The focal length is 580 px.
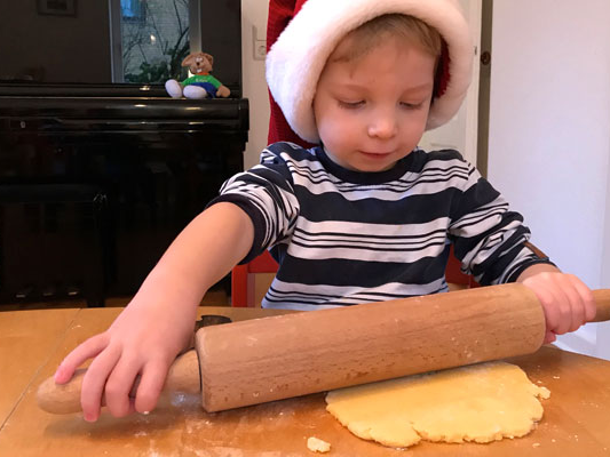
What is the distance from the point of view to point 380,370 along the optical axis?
1.72 ft

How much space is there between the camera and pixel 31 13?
104 inches

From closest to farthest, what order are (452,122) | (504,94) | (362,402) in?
(362,402) < (504,94) < (452,122)

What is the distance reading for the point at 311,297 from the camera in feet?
2.97

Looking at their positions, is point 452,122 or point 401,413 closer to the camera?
point 401,413

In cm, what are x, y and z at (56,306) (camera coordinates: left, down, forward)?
(110, 35, 256)

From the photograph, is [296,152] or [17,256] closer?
[296,152]

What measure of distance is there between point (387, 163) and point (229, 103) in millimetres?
1668

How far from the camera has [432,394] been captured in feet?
1.74

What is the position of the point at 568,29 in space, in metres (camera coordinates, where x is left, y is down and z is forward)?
(-0.89, -0.68, 1.95)

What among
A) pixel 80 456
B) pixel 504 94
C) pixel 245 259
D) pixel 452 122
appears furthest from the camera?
pixel 452 122

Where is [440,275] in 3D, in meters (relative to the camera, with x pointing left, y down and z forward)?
(-0.22, 0.08, 0.93)

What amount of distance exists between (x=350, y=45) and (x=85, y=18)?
91.3 inches

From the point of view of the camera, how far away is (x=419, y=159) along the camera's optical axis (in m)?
0.96

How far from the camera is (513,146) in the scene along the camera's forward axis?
236cm

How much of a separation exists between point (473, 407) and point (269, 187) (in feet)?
1.43

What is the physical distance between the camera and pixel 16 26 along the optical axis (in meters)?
2.64

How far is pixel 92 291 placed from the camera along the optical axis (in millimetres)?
2283

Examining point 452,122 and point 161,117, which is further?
point 452,122

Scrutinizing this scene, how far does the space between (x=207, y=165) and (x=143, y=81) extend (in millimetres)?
621

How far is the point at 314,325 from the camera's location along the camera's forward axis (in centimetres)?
52

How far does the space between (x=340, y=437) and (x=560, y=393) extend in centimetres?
22

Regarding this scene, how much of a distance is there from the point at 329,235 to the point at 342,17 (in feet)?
1.03
